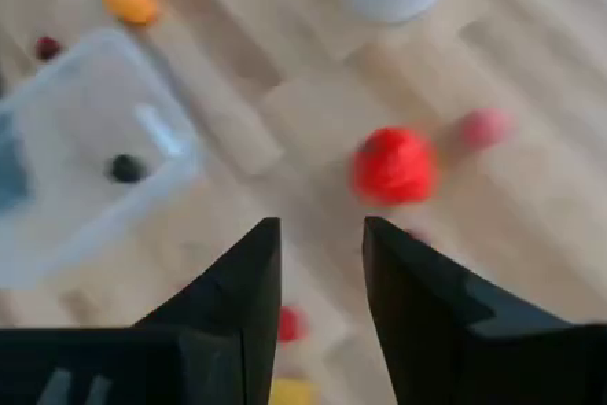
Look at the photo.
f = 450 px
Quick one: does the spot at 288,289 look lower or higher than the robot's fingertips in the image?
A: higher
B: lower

B: lower

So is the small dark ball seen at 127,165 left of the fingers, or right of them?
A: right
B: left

B: left

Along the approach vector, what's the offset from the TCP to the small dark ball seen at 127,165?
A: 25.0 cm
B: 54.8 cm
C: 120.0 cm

A: 25.0 cm

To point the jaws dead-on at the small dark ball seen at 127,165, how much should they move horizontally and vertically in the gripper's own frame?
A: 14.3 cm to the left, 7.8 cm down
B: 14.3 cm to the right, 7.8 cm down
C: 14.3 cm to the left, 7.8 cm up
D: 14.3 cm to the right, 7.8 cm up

A: 14.3 cm to the left, 7.8 cm down

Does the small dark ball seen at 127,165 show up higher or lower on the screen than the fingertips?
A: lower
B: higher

B: higher

